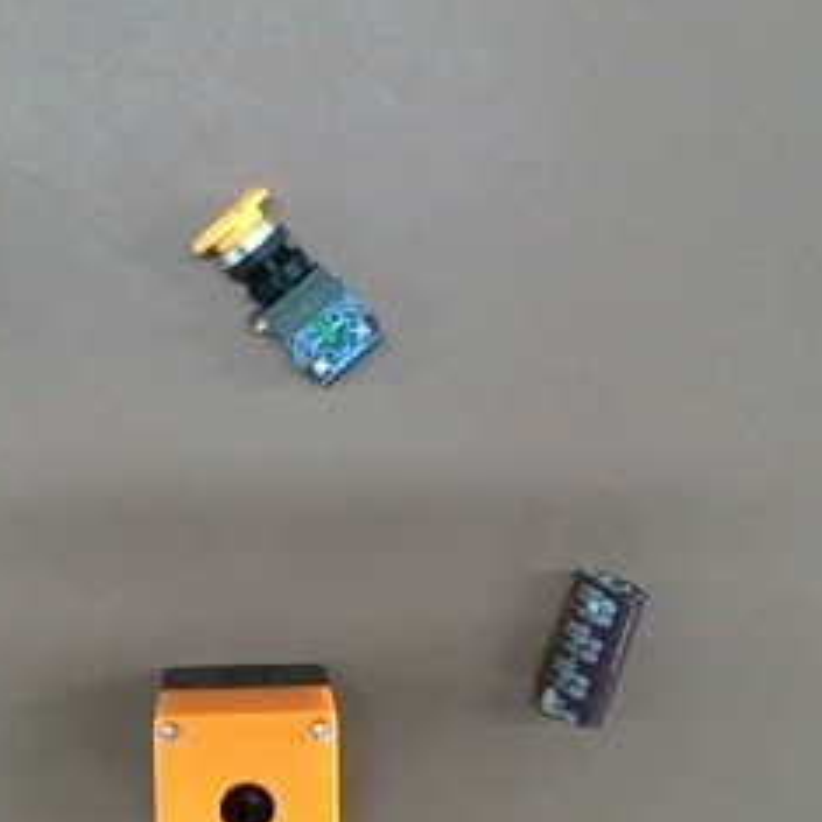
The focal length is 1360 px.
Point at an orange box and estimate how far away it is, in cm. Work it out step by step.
Location: (250, 778)
Opposite edges: (152, 788), (341, 788)
Apparent size = 341 - 152 = 189 px
Actual size ≈ 7.4 cm
Distance from the camera = focal length × actual size / apparent size = 1360 × 7.4 / 189 = 53.2 cm
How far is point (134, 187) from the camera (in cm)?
56.0
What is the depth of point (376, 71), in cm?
55.9
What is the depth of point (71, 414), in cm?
57.0
